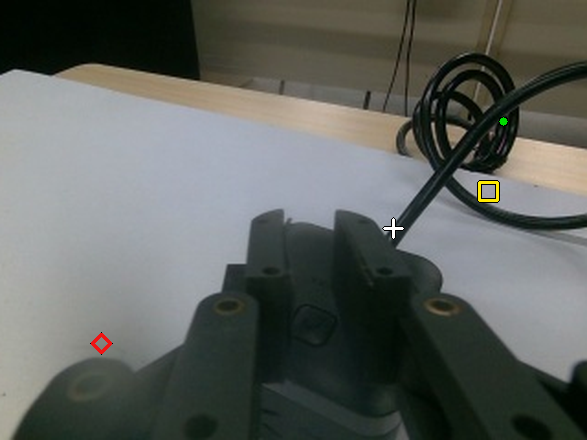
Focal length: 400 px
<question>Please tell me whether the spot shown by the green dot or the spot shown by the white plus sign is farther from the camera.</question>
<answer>the spot shown by the green dot</answer>
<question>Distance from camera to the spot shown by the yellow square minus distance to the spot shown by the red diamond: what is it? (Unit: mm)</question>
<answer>78 millimetres</answer>
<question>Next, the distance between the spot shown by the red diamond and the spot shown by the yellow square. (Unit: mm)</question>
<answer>236 millimetres</answer>
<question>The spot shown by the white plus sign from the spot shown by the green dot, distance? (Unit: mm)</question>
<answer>160 millimetres</answer>
